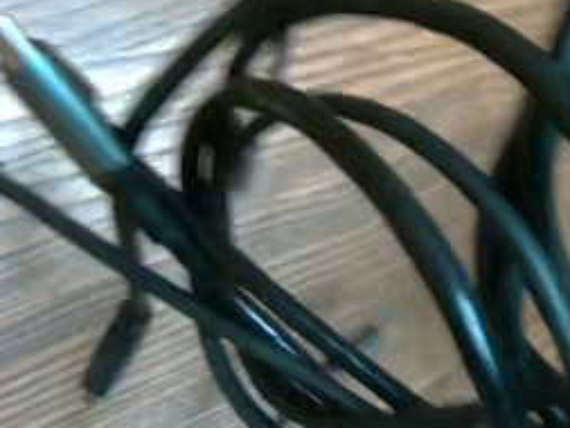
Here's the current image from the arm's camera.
Query: Which object, the spot at (16, 372) or the spot at (566, 192), has more distance to the camera?
Result: the spot at (566, 192)
Query: The spot at (104, 296) from the spot at (566, 192), distance?
Result: roughly 0.208 m
Query: Find out if the spot at (359, 61) is farther than 0.2 m from the camera
Yes or no?
Result: yes
Query: depth of the spot at (312, 25)
Result: roughly 0.306 m
Query: Camera distance of the spot at (104, 296)?
Result: roughly 0.277 m
Query: How far from the camera would you say the spot at (404, 314) is?
Result: roughly 0.307 m
Query: Please determine how far apart the spot at (377, 359) and the spot at (404, 314) are.
Result: roughly 0.022 m
